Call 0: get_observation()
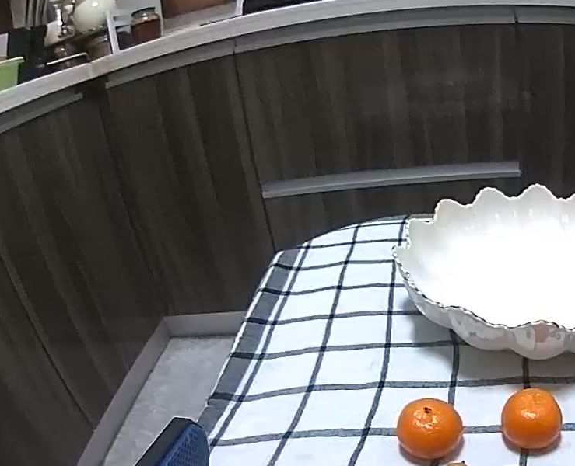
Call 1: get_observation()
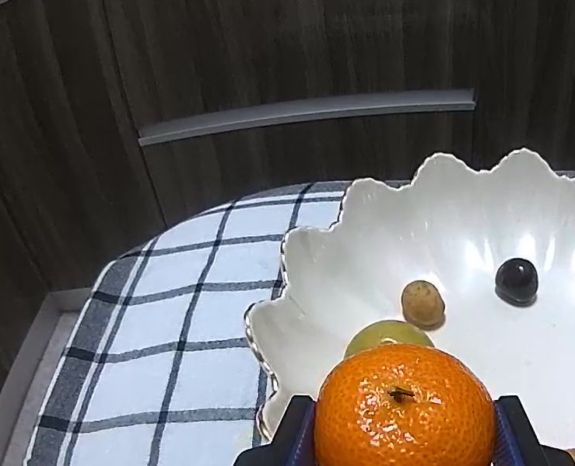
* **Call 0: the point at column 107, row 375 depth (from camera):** 106.9 centimetres
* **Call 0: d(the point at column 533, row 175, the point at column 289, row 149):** 54.9 centimetres
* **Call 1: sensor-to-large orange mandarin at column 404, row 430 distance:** 9.3 centimetres
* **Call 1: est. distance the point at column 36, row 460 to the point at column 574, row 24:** 87.2 centimetres
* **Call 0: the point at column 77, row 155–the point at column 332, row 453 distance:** 95.0 centimetres
